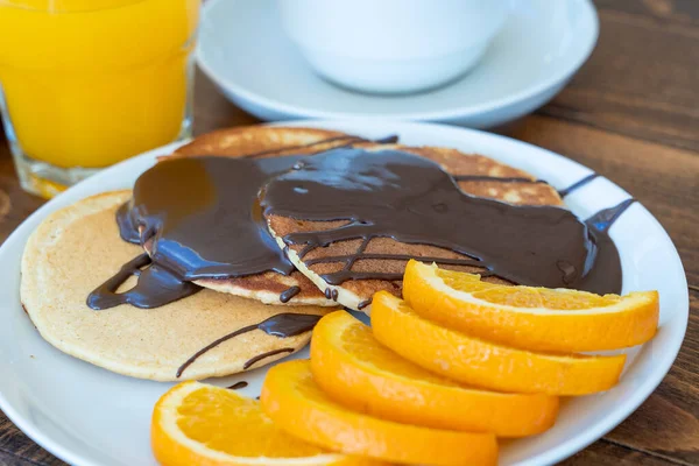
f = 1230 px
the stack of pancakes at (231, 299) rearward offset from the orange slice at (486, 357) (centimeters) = 7
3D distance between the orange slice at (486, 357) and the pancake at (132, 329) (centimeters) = 13
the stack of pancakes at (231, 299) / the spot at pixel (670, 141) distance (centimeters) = 24
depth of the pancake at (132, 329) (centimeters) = 43
